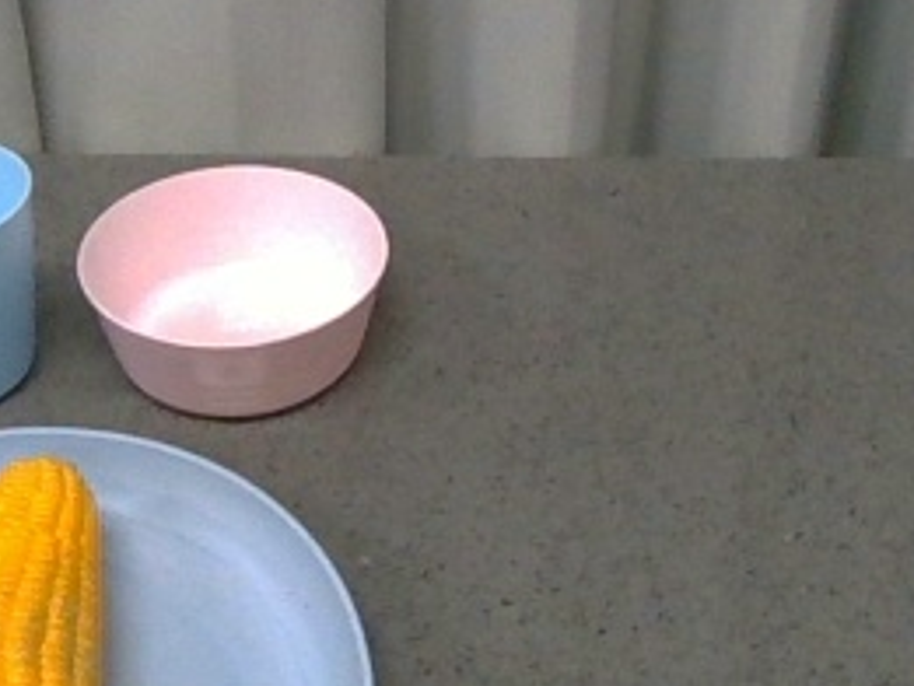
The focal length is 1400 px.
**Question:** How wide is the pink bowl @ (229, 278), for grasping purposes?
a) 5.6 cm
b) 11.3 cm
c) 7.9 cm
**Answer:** b

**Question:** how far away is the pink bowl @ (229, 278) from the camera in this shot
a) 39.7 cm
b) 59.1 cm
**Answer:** b

